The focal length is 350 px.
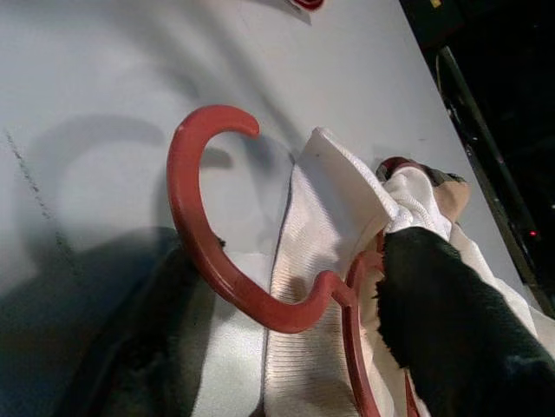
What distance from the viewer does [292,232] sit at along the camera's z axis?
5.21 inches

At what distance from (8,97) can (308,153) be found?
0.103m

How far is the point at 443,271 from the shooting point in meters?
0.075

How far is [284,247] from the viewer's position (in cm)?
12.8

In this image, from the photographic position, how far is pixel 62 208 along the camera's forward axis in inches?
3.11

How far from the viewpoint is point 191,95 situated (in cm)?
11.9

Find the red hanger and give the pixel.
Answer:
(220, 253)

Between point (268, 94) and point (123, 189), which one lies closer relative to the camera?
point (123, 189)

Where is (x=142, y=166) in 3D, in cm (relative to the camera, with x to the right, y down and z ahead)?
(-3.7, -1.1, 9.6)

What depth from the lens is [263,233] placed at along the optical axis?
4.86 inches

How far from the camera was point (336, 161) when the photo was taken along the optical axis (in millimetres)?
140

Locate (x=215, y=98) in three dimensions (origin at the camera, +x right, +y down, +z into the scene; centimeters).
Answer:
(-2.2, -3.9, 12.8)

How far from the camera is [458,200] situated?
284 millimetres

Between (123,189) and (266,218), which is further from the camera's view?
(266,218)

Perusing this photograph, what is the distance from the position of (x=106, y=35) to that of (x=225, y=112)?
0.044 m

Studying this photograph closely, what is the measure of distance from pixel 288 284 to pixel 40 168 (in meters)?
0.079

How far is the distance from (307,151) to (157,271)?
95 mm

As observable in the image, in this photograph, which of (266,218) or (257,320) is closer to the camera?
(257,320)
